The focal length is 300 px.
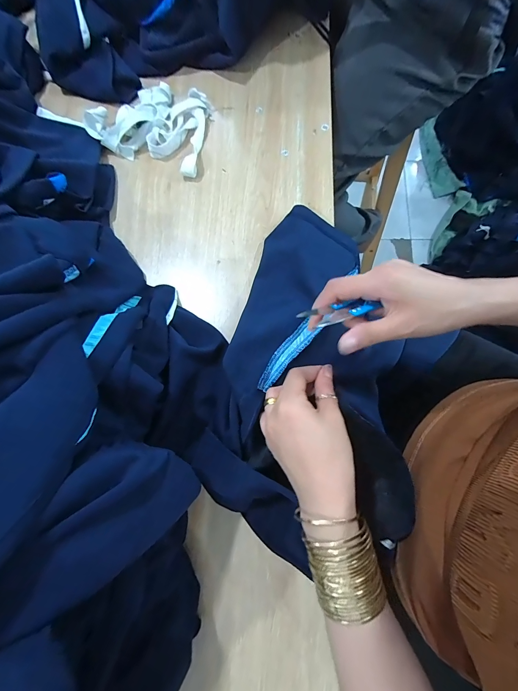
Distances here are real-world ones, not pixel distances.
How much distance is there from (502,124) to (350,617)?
5.156ft

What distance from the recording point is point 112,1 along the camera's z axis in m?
0.463

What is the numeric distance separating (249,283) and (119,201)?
234mm

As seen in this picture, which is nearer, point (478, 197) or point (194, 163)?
point (194, 163)

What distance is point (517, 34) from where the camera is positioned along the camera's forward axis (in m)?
0.472

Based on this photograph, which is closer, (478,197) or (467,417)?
(467,417)

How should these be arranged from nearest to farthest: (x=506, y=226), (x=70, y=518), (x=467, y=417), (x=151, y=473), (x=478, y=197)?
(x=70, y=518)
(x=151, y=473)
(x=467, y=417)
(x=506, y=226)
(x=478, y=197)

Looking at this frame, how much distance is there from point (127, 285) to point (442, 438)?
1.311 feet

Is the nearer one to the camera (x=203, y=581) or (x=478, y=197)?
(x=203, y=581)

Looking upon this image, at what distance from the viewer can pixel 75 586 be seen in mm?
191

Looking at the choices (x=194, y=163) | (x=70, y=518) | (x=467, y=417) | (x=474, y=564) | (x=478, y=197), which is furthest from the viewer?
(x=478, y=197)

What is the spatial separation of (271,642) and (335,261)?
1.432 ft

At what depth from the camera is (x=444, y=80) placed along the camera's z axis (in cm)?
47.3

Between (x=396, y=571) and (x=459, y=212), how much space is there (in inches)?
54.94

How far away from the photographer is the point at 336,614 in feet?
0.716

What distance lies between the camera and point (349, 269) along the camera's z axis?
397 mm

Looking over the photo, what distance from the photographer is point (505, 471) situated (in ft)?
0.611

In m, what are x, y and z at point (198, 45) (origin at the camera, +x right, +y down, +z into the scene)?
(-0.094, -0.466, 0.462)

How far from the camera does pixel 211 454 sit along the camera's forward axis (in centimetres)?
30.3

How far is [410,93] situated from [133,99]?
44.4 centimetres

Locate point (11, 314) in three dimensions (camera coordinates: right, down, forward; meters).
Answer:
(-0.185, -0.023, 0.223)

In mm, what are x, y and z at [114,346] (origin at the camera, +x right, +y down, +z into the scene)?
(-135, 1, 279)

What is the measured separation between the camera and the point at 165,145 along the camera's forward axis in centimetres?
44.8
